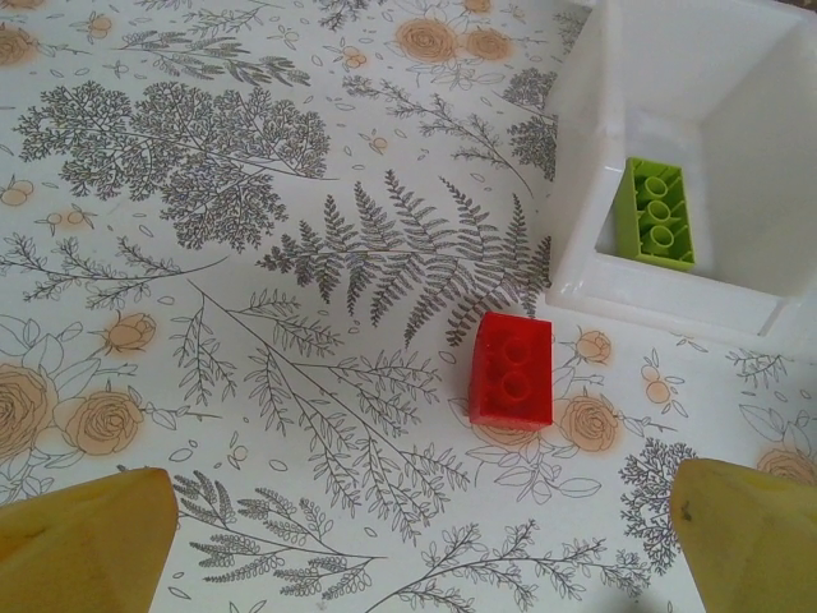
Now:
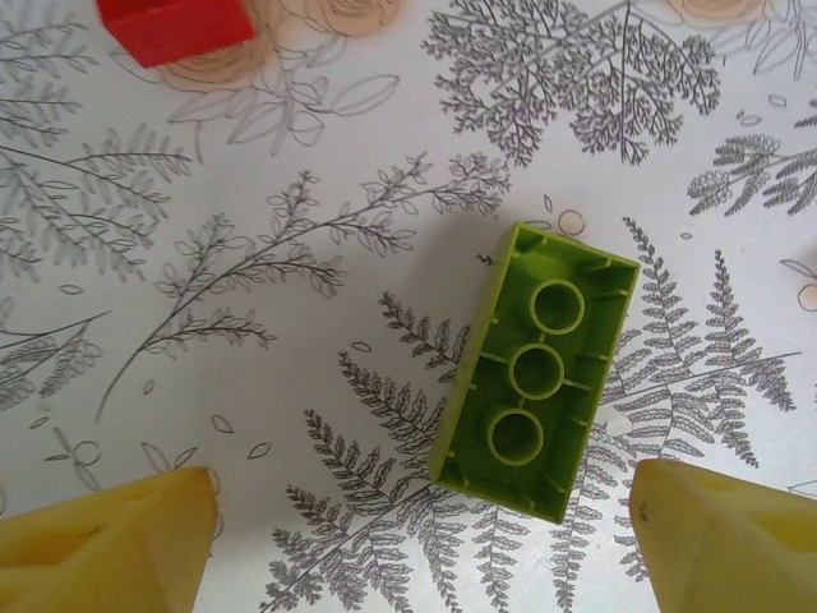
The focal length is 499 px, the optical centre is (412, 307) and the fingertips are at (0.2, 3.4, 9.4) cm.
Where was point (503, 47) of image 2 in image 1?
[664, 493]
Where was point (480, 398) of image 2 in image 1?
out of view
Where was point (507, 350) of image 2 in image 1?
out of view
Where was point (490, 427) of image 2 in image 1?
out of view
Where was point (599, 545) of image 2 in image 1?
out of view
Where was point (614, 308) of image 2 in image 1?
out of view
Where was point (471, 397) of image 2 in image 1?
out of view
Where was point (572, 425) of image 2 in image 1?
out of view
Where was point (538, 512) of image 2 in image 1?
out of view
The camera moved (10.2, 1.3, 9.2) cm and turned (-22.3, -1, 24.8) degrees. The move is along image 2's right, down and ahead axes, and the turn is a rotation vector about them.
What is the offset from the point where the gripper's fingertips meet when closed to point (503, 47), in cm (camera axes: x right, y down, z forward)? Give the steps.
Same point in image 1: (664, 493)
Lens distortion: small
Without the rotation = (664, 493) rotated by (22.3, 1, -24.8) degrees = (682, 177)
Shift in x = 682 - 503 = 179 px
Pixels from centre = 682 - 412 = 270 px
Depth = (focal length · move right - pixels from centre · move ahead) / shift = (499 · 10.2 - 270 · 9.2) / 179 = (5089.8 - 2484) / 179 = 2605.8 / 179 = 14.6 cm
Right of the camera = (x - centre x) · depth / focal length = (503 - 412) · 14.6 / 499 = 2.7 cm
Down from the camera = (y - centre y) · depth / focal length = (47 - 307) · 14.6 / 499 = -7.6 cm
Offset = (right, down, depth) - fingertips = (2.7, -7.6, 14.6) - (0.2, 3.4, 9.4) = (2.5, -11.0, 5.2) cm
Would closing now pinch that exact spot? no
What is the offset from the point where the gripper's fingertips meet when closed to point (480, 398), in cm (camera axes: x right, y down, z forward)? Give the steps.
Same point in image 1: out of view, so can't triangulate
Estimated depth ≈ 12.9 cm
Right of the camera = (x - centre x) · depth / focal length = (480 - 412) · 12.9 / 499 = 1.8 cm
Down from the camera = (y - centre y) · depth / focal length = (398 - 307) · 12.9 / 499 = 2.4 cm
Offset = (right, down, depth) - fingertips = (1.8, 2.4, 12.9) - (0.2, 3.4, 9.4) = (1.6, -1.0, 3.5) cm
Would closing now pinch that exact spot? no
